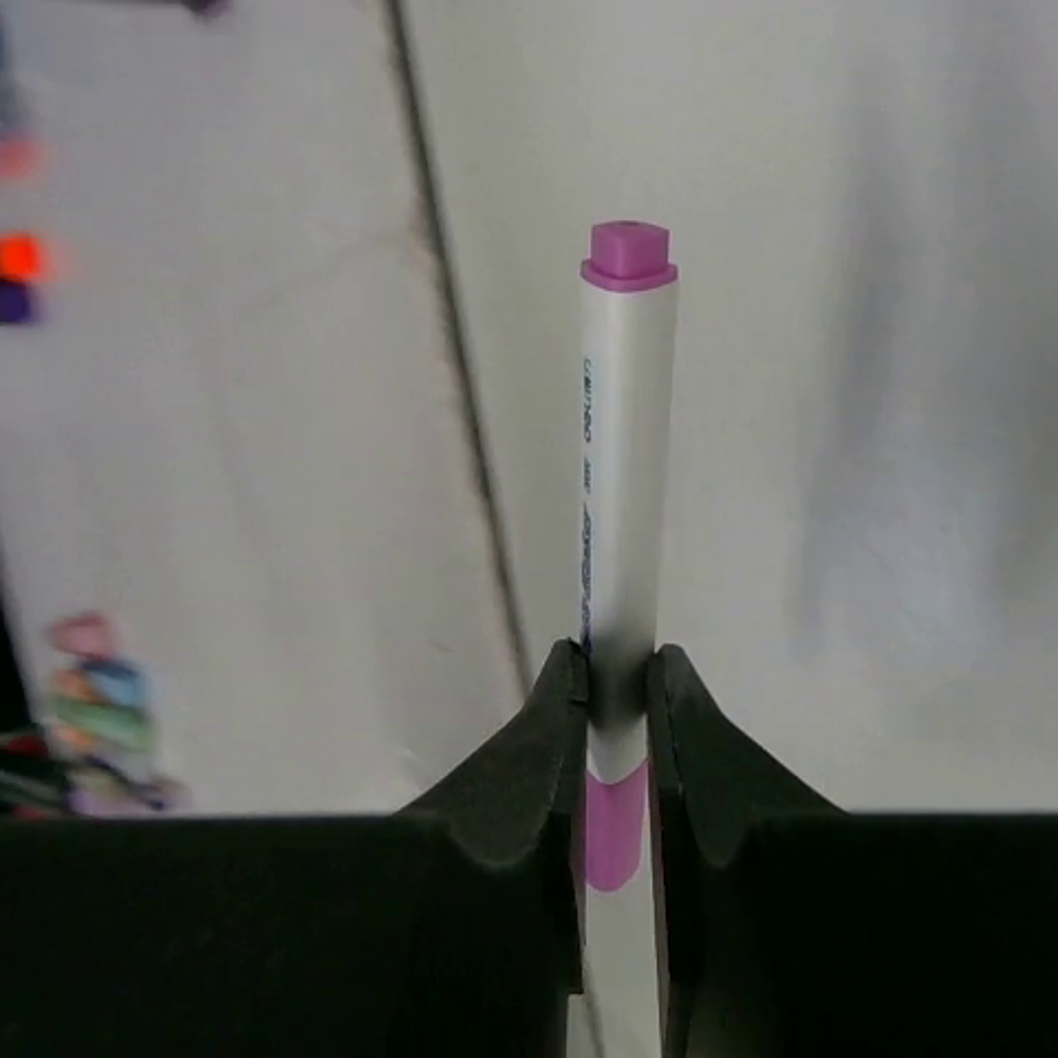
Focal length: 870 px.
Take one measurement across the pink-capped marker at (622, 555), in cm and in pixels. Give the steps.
Real size ≈ 1.2 cm
Edge pixels: (580, 555), (659, 555)
Size in the image = 659 - 580 = 79 px
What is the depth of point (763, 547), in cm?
25.9
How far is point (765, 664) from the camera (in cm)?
26.6
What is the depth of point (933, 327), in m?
0.22
